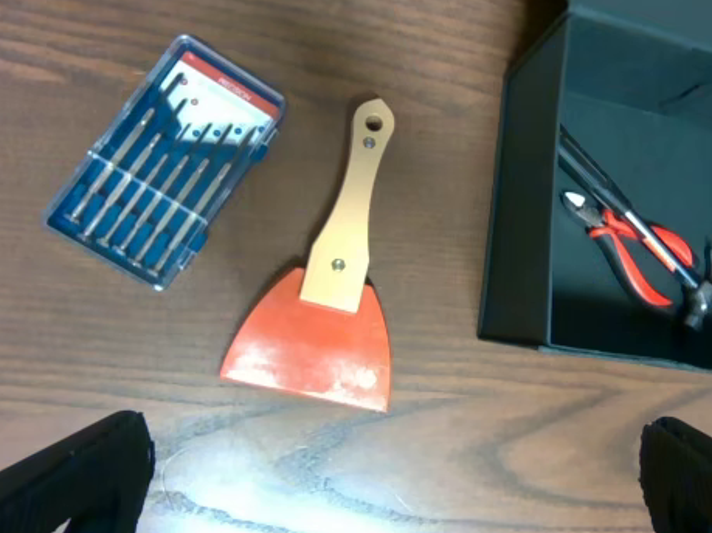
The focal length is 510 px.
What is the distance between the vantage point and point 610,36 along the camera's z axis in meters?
0.27

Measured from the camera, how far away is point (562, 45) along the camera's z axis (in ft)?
0.85

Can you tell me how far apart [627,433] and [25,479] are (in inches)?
13.70

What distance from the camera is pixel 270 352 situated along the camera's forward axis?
11.24 inches

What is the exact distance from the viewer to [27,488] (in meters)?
0.07

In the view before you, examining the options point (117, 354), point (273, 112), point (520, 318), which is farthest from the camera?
point (273, 112)

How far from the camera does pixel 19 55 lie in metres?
0.29

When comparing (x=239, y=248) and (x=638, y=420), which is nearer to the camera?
(x=239, y=248)

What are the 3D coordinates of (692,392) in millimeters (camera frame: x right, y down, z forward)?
(235, 89, 332)

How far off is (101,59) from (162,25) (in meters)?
0.04

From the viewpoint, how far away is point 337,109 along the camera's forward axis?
0.32m

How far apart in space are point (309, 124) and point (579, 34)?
0.539 feet

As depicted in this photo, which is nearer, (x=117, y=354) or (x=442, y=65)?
(x=117, y=354)

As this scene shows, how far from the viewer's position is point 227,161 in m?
0.30

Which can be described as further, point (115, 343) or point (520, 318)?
point (115, 343)

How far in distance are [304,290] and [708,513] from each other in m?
0.23

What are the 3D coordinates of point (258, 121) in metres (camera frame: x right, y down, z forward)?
(-0.057, -0.086, 0.304)

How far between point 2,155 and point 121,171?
0.207 ft

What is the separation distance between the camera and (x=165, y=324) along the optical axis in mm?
289

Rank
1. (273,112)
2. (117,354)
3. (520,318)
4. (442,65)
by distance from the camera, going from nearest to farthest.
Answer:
1. (520,318)
2. (117,354)
3. (273,112)
4. (442,65)

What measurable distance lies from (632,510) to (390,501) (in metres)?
0.17

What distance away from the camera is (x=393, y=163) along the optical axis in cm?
31.7

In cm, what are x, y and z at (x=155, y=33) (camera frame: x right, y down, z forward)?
(-11.7, -13.7, 30.4)
